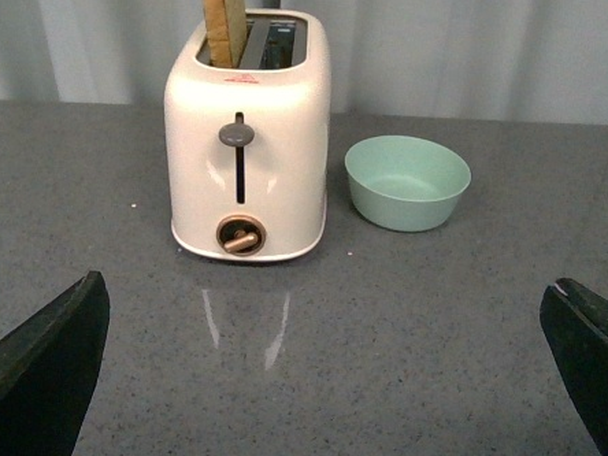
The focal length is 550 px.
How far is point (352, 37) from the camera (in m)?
0.687
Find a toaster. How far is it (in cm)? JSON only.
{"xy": [247, 125], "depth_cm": 38.0}
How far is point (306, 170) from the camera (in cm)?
41.4
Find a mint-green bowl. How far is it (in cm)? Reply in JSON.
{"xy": [407, 182], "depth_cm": 57.6}
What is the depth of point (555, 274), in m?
0.470
